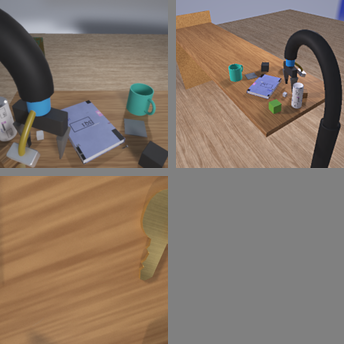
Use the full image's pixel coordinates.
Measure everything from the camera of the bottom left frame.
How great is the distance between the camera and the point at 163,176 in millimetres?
83

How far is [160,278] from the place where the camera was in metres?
0.10

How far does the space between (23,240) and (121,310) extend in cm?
6.6

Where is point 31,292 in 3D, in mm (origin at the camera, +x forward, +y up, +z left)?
(100, -18, 29)

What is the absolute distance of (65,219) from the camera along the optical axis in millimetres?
88

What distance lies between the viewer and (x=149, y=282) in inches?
3.96

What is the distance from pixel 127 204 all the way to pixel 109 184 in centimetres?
1.3

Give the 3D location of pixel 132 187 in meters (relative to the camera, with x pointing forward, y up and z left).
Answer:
(0.084, 0.033, -0.022)

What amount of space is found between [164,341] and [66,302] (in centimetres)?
6.7

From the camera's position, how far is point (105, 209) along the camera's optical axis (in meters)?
0.09

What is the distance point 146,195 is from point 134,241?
2.2 centimetres

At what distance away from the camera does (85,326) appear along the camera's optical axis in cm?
10.9

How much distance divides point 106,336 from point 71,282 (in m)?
0.04

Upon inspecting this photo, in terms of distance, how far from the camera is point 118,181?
8.3cm

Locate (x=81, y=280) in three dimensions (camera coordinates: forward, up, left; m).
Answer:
(0.099, -0.011, 0.001)

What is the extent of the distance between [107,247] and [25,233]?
0.136 ft

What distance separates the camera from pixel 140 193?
0.09 m

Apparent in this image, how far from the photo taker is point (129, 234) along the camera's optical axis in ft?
0.30
